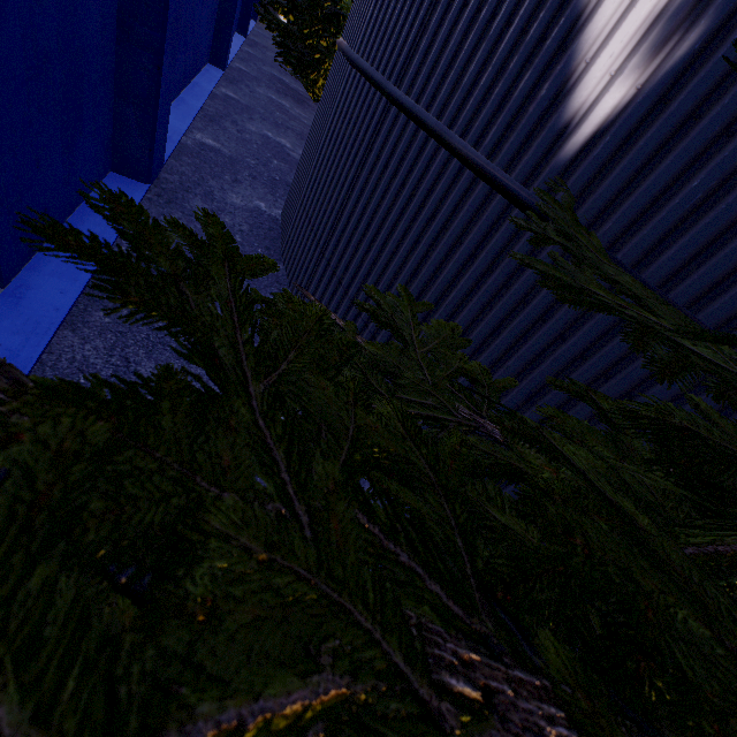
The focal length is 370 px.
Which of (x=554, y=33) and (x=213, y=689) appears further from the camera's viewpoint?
(x=554, y=33)

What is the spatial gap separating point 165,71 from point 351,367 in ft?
18.1

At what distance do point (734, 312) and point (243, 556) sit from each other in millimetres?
2706

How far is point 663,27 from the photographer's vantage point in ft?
6.57

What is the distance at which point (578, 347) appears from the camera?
2520 mm

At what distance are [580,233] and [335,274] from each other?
2.80m

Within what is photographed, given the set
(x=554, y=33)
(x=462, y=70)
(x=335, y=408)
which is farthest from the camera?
(x=462, y=70)

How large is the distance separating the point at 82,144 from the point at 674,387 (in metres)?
6.11

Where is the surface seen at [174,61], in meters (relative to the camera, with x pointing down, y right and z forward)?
(-4.35, -2.75, 5.23)

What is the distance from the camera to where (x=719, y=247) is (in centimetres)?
198

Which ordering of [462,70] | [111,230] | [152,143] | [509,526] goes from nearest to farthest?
[509,526], [462,70], [111,230], [152,143]

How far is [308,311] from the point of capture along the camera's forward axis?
1.07 m

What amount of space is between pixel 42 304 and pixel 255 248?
305 centimetres

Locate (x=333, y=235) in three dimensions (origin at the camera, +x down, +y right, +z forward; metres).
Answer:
(-1.61, -0.42, 4.45)

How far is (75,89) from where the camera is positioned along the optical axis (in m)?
3.74

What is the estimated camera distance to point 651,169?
2.12 metres

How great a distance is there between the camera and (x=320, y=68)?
14.5 m

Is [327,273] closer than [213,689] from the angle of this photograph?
No

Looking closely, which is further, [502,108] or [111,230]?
[111,230]

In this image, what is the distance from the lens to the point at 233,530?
448 mm

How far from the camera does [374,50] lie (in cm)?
398

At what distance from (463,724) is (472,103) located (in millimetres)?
3556

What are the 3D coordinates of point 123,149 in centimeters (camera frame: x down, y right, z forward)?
(-310, -346, 521)
